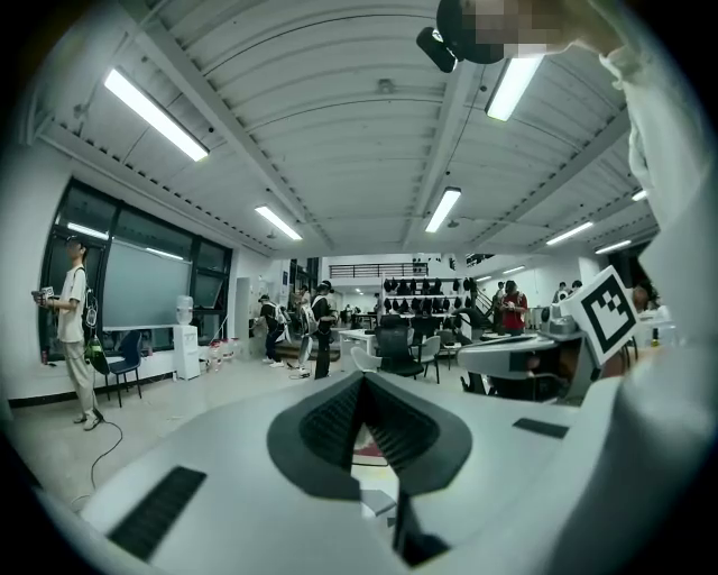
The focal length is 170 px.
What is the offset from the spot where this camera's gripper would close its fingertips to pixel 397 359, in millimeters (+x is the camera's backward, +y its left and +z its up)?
(-2127, -545, -943)

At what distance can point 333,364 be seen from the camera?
3339mm

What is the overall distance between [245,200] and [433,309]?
4.127 metres

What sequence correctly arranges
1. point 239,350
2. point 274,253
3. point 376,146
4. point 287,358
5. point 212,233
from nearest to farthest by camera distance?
point 376,146, point 212,233, point 239,350, point 287,358, point 274,253

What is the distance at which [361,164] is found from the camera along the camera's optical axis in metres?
1.767

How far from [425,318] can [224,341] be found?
397.6 centimetres

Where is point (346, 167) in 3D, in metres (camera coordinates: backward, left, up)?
(-1.816, 0.150, 1.493)

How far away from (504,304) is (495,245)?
7.435 feet

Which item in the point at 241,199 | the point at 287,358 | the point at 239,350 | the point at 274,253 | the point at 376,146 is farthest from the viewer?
the point at 274,253

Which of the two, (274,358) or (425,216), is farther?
(274,358)

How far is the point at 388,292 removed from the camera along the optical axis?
3.605m

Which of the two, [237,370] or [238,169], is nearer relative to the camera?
[238,169]

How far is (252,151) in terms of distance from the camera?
1.299 metres

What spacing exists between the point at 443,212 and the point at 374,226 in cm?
157.6

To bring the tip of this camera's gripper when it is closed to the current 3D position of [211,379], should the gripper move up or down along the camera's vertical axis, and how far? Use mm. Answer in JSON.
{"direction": "down", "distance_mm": 1365}

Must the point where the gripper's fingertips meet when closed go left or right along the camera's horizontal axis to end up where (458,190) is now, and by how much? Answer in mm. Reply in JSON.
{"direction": "right", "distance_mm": 1164}

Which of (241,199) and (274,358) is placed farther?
(274,358)

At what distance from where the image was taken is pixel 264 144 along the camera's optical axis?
4.383ft

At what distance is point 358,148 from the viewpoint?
1.530 m

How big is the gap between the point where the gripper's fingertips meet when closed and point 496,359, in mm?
140

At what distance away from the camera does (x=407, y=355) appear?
2.259m

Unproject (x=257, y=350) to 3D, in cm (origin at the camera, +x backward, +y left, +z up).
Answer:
(-342.7, 231.7, -142.5)

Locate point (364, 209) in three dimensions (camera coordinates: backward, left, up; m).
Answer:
(-2.772, -0.100, 1.385)

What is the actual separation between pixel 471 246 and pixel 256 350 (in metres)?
5.830

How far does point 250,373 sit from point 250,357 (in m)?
0.809

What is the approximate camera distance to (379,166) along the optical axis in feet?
5.875

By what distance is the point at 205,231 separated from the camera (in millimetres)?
2556
